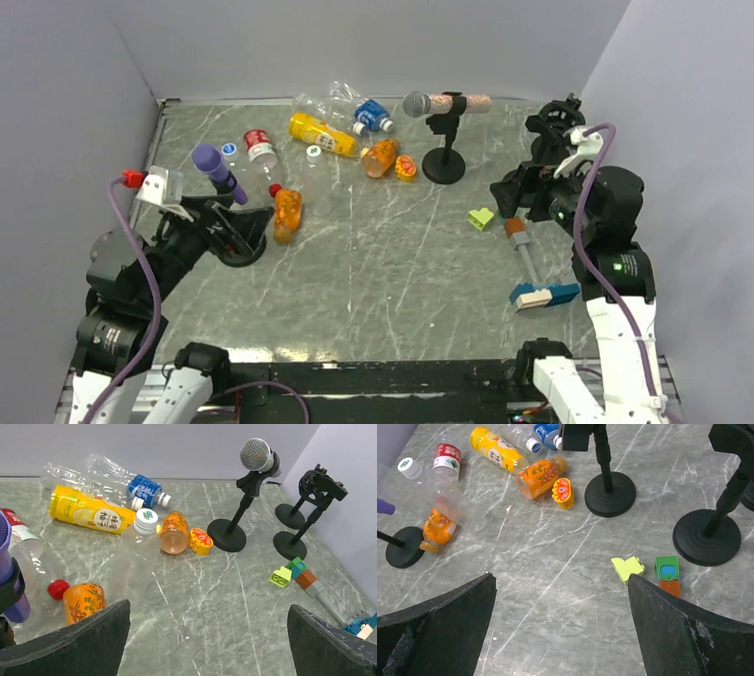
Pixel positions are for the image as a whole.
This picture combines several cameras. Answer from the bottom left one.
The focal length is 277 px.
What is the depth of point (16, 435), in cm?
54.3
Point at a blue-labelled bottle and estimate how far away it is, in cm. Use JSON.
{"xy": [128, 482], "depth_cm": 65.7}
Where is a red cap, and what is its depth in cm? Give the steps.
Position in the image: (58, 589)
Endpoints: (52, 597), (63, 580)
Span in pixels = sqrt((63 - 52)^2 + (597 - 580)^2) = 20 px
Physical span ≈ 3.2 cm
Distance from the camera = focal length * physical span / span in pixels = 277 * 3.2 / 20 = 44.3 cm
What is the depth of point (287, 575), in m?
0.69
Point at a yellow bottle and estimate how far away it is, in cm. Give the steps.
Position in the image: (86, 510)
Endpoints: (86, 527), (95, 497)
Span in pixels = sqrt((95 - 86)^2 + (527 - 497)^2) = 31 px
Physical span ≈ 6.3 cm
Distance from the camera = focal length * physical span / span in pixels = 277 * 6.3 / 31 = 56.3 cm
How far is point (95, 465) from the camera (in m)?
0.65
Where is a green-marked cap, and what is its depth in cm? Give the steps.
Position in the image: (145, 519)
Endpoints: (142, 534), (149, 509)
Span in pixels = sqrt((149 - 142)^2 + (534 - 509)^2) = 26 px
Physical span ≈ 3.5 cm
Distance from the camera = focal length * physical span / span in pixels = 277 * 3.5 / 26 = 37.3 cm
